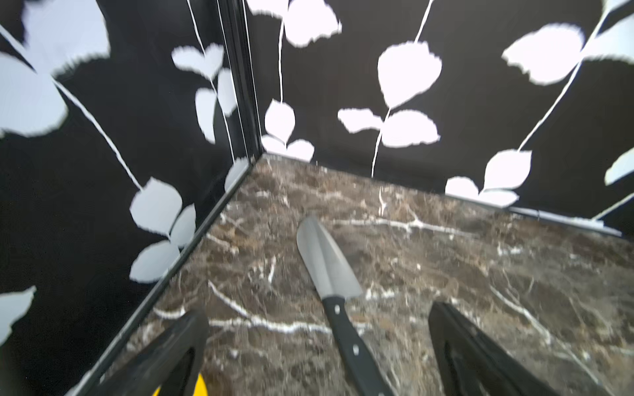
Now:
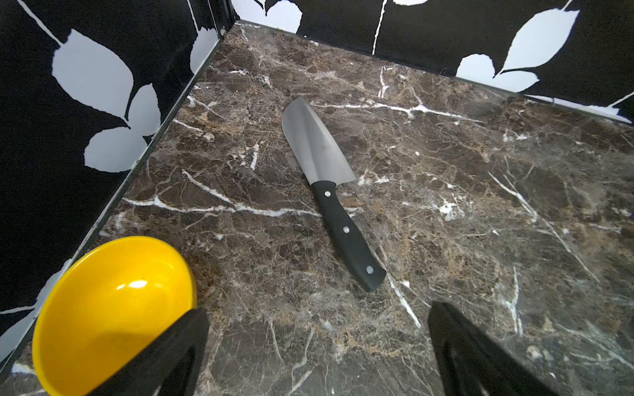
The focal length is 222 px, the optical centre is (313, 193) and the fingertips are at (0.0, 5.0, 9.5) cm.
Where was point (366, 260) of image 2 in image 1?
[377, 386]
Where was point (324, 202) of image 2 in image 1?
[334, 318]
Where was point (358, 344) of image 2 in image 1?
out of view
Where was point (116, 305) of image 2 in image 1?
out of view
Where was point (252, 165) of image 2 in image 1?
[269, 277]
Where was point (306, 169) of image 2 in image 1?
[318, 283]
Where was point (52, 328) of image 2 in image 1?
out of view
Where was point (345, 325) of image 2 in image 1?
out of view
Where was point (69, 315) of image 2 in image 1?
out of view
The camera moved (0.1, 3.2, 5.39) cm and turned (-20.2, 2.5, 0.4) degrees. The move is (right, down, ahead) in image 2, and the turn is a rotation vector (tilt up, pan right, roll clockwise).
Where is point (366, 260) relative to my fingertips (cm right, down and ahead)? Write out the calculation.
Same point in image 1: (377, 386)
Lens distortion: small, but non-square pixels can throw off triangulation
Estimated depth ≈ 24.0 cm
Right of the camera ≈ 5.8 cm
Down from the camera ≈ 6.8 cm
Offset = (right, down, depth) - fingertips = (5.8, 6.8, 24.0) - (0.0, 5.0, 9.5) = (5.8, 1.8, 14.5) cm
Between the fingers? no
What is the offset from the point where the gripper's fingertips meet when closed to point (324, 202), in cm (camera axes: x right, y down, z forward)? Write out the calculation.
Same point in image 1: (334, 318)
Lens distortion: small, but non-square pixels can throw off triangulation
Estimated depth ≈ 26.8 cm
Right of the camera = (x - centre x) × depth / focal length = (324 - 313) × 26.8 / 222 = 1.3 cm
Down from the camera = (y - centre y) × depth / focal length = (202 - 193) × 26.8 / 222 = 1.1 cm
Offset = (right, down, depth) - fingertips = (1.3, 1.1, 26.8) - (0.0, 5.0, 9.5) = (1.3, -3.9, 17.3) cm
Between the fingers? no
